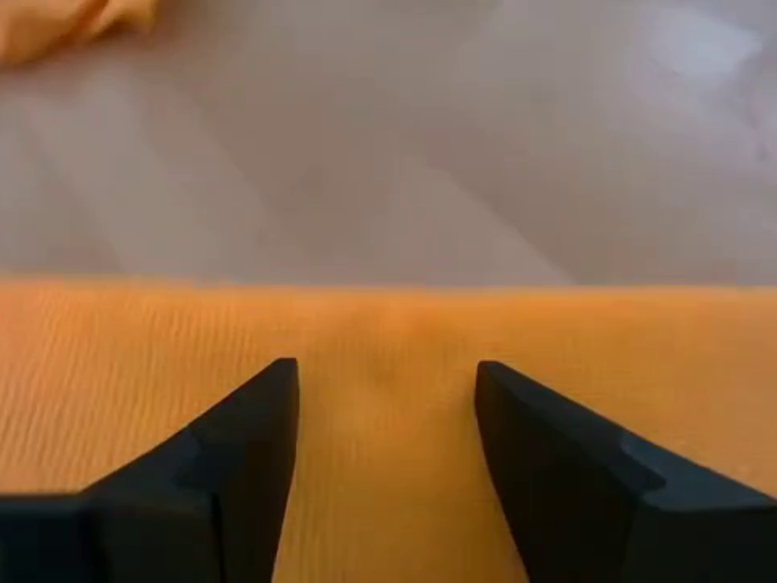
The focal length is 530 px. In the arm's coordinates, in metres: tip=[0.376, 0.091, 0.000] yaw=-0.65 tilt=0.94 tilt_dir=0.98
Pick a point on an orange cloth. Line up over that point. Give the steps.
Orange cloth: pixel (12, 386)
Spot straight below the gripper: (399, 388)
Error right in the image: about -0.085 m
Error up in the image: about 0.001 m
Image right, in the arm's axes = (cos(yaw), sin(yaw)) = (cos(-0.65), sin(-0.65)) = (0.796, -0.605)
Image up, in the arm's axes = (-sin(yaw), cos(yaw)) = (0.605, 0.796)
Move = error right * image right + error up * image up = -0.085 * (0.796, -0.605) + 0.001 * (0.605, 0.796) = (-0.067, 0.052) m
Goal = tip + move = (0.376, 0.091) + (-0.067, 0.052) = (0.309, 0.143) m
Distance to move = sqrt((-0.067)^2 + 0.052^2) = 0.085 m
Lined up before moving (within 0.02 m)? 0.085 >= 0.02, so no
